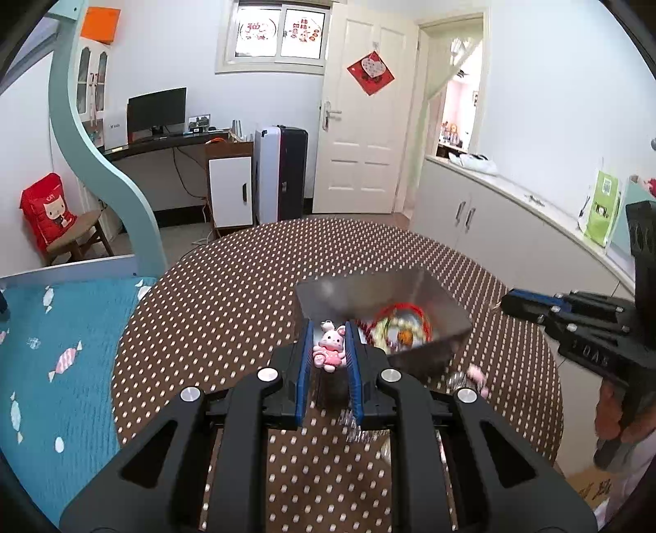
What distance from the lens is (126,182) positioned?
0.499 meters

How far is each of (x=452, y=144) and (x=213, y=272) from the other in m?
5.825

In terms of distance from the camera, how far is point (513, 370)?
0.219 m

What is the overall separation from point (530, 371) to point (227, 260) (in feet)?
1.468

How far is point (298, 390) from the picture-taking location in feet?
0.234

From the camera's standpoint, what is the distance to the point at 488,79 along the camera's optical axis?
105.6 cm

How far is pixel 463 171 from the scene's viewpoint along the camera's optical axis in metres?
0.995

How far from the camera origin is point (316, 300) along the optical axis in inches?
9.48

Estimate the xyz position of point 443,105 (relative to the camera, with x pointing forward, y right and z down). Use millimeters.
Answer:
(2047, 1199, -1661)

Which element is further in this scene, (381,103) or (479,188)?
(381,103)

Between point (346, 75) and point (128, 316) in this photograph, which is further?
point (346, 75)

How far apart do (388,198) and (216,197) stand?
1.641 metres

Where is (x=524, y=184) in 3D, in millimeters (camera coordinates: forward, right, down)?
(1072, 1130, -460)

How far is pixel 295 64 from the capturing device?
61.95 inches

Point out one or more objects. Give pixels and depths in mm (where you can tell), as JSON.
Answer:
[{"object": "desk", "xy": [163, 143], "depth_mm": 1234}, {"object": "window", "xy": [281, 35]}, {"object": "white panelled door", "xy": [363, 135], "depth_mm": 1981}]

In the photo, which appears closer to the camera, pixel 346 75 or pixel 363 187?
pixel 346 75

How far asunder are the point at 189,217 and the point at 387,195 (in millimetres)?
1883

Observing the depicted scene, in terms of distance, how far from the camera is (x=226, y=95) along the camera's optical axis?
5.029 feet
